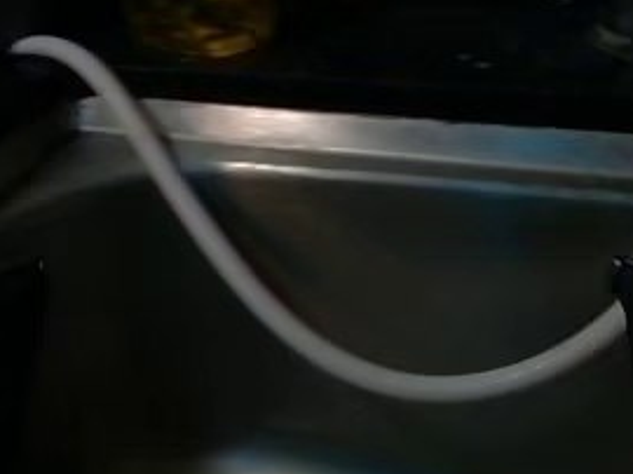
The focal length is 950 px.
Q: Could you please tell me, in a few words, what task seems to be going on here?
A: Handling a flexible tube.
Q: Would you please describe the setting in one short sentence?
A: It is a dimly lit area with a shiny metal rim around a dark, basin-like surface.
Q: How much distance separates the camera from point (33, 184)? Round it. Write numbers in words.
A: Forty-three centimetres
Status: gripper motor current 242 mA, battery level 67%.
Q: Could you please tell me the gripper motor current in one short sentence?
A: The gripper motor current is 242 mA.
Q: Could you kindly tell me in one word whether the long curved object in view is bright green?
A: White.
